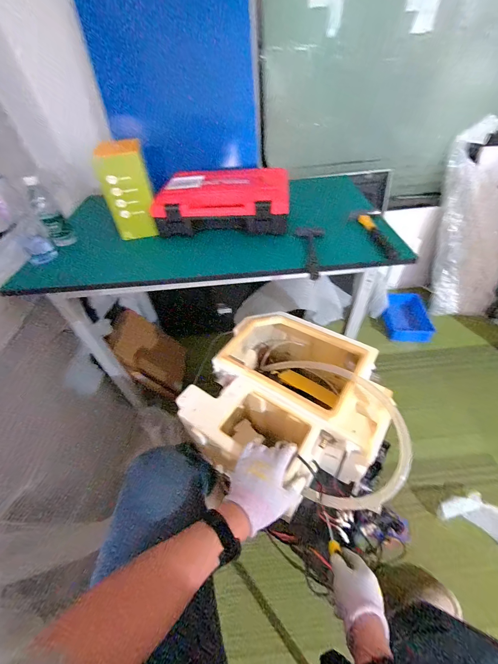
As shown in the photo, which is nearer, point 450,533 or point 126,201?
point 126,201

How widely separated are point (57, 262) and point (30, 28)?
2.448 feet

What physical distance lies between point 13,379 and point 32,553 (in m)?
0.39

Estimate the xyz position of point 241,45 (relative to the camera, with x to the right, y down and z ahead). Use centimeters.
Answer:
(-2.4, -86.7, 82.7)

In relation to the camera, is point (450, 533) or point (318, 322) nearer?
point (450, 533)

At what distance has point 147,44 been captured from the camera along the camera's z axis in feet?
2.57

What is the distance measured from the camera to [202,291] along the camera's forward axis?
1.40m

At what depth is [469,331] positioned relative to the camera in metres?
1.58

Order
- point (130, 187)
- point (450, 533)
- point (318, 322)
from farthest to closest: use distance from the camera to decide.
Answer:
point (318, 322) > point (450, 533) > point (130, 187)

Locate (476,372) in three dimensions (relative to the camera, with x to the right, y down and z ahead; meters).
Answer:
(1.022, 0.183, 1.230)

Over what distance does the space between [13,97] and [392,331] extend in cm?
171.2

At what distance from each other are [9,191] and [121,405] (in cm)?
72.8

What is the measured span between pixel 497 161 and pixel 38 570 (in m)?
2.13

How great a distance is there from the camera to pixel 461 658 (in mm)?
414

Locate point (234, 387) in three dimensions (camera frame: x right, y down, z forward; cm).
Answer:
(-3.2, 12.2, 60.1)

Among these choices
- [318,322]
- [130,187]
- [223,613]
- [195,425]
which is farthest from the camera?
[318,322]

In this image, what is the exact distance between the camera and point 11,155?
832 millimetres

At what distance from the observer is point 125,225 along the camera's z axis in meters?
0.75

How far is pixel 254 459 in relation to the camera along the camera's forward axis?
0.47 meters

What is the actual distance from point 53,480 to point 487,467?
4.490 ft

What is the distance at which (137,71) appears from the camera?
2.642 ft

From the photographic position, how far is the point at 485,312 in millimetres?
1500

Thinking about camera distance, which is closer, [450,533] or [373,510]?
[373,510]
